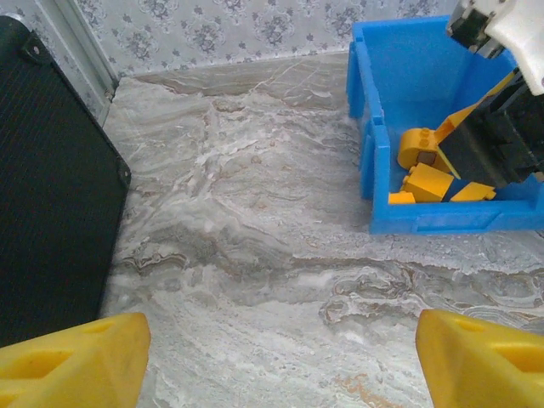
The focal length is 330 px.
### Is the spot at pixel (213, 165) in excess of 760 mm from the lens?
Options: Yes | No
No

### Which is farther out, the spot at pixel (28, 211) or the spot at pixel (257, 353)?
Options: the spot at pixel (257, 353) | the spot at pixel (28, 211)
the spot at pixel (257, 353)

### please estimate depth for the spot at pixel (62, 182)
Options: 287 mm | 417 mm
287 mm

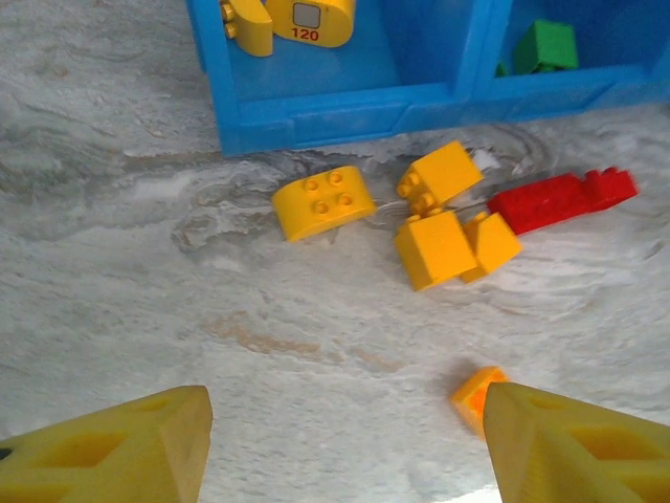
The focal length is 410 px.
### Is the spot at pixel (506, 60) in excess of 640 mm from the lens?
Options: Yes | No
No

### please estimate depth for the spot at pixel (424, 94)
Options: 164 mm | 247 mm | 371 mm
247 mm

